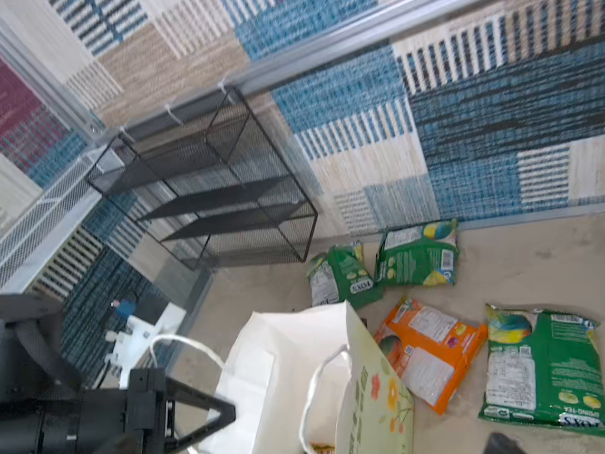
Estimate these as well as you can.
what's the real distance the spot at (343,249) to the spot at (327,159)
About 17.1 centimeters
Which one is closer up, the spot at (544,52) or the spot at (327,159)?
The spot at (544,52)
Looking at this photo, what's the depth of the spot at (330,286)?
About 68.0 centimeters
